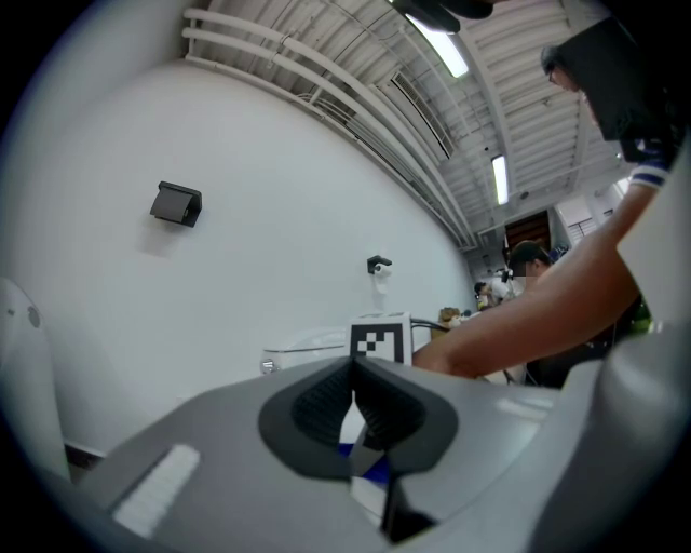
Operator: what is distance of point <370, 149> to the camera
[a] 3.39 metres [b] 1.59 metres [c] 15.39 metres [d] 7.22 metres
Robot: [b]
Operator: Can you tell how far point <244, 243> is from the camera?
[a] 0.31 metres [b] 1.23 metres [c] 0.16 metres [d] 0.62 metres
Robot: [d]
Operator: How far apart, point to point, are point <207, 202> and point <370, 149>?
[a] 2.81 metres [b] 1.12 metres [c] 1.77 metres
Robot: [c]
